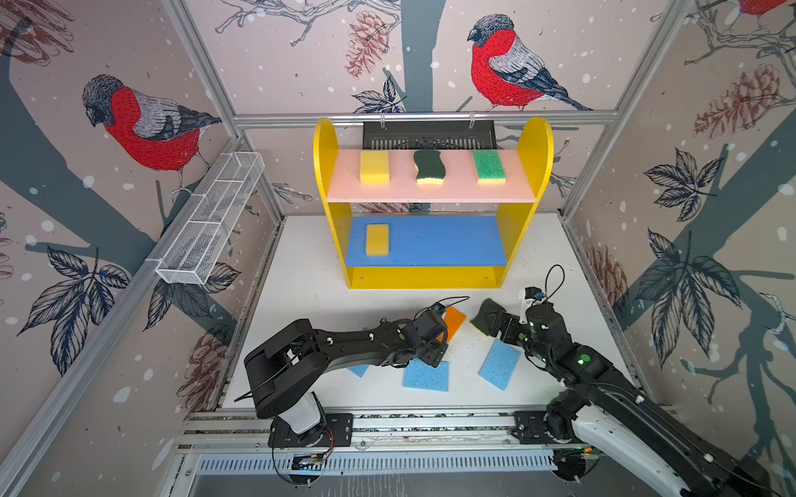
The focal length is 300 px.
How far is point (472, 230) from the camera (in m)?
0.984
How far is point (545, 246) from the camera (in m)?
1.138
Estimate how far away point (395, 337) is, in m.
0.623
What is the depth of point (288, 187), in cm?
118.3
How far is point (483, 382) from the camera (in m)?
0.821
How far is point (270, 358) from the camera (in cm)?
46.2
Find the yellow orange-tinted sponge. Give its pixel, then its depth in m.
(377, 235), 0.946 m
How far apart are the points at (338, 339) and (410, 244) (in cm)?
47.8
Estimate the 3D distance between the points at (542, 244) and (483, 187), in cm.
54.2
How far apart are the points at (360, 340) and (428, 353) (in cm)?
28.4
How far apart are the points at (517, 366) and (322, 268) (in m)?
0.698
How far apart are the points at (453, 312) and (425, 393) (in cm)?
24.3
